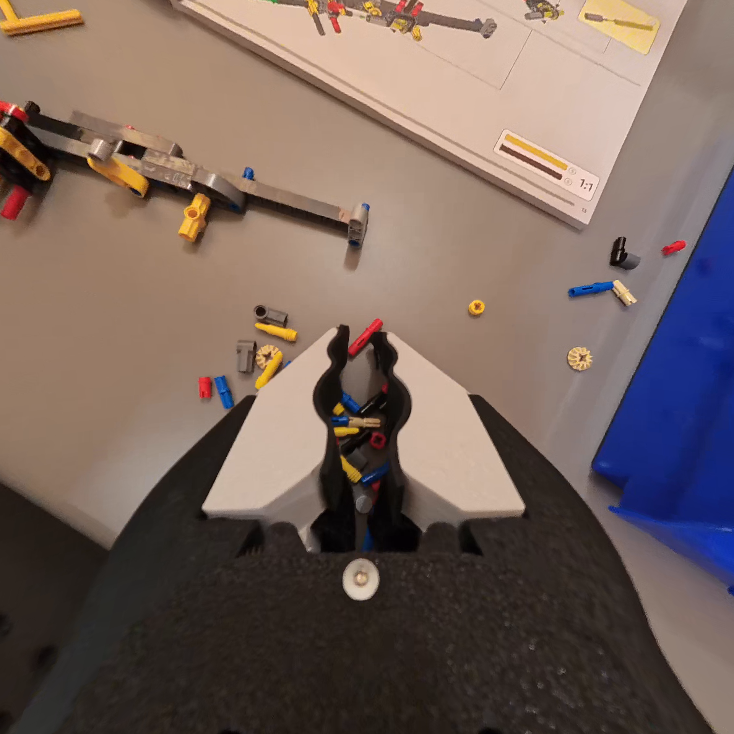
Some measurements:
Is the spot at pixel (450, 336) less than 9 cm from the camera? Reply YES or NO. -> NO
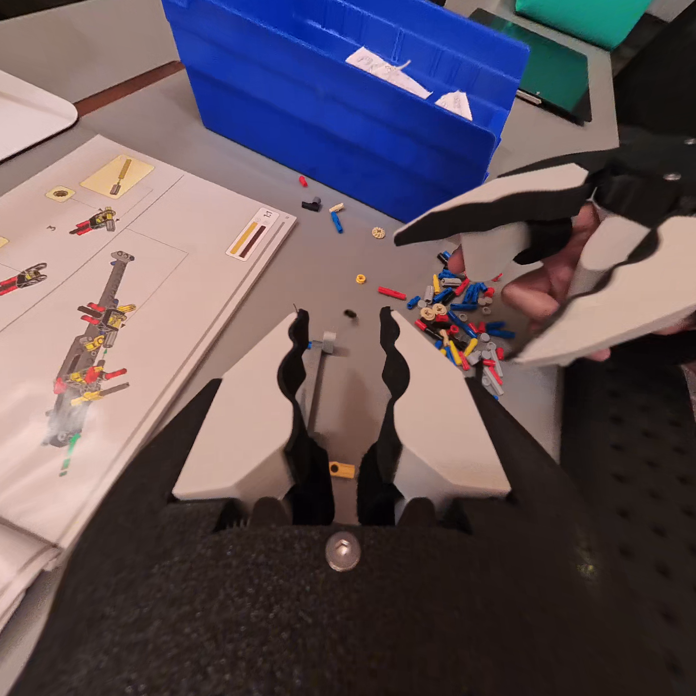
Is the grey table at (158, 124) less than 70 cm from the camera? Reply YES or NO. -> YES
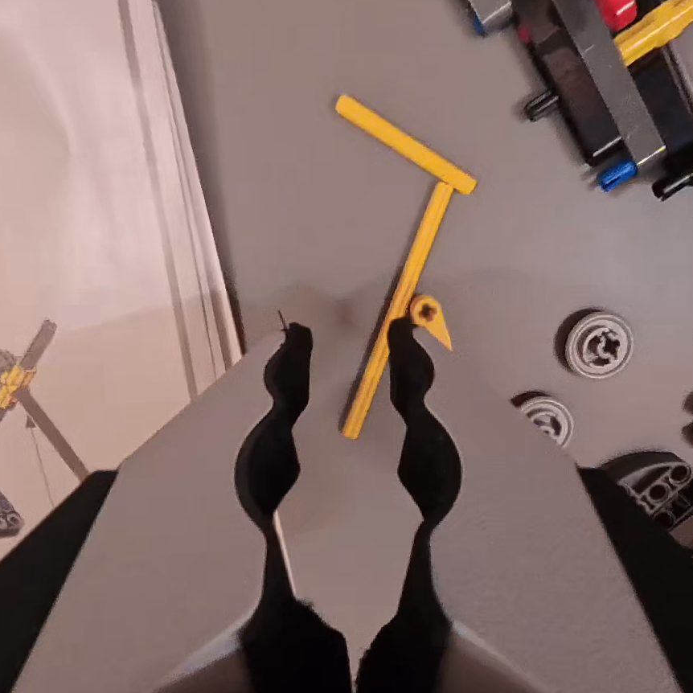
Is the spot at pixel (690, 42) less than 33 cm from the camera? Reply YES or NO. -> YES
